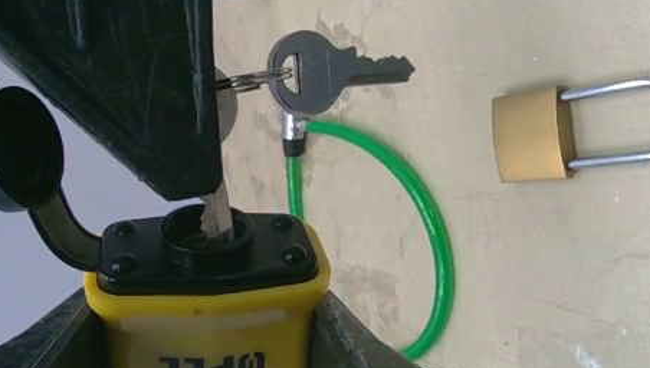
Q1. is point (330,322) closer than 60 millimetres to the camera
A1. no

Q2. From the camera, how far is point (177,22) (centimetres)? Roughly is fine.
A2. approximately 11 centimetres

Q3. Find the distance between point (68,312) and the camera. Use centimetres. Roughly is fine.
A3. approximately 11 centimetres

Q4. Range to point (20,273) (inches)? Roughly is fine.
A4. approximately 25 inches

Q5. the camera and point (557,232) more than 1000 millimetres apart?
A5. no

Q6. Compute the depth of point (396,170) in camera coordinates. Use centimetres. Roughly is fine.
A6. approximately 50 centimetres

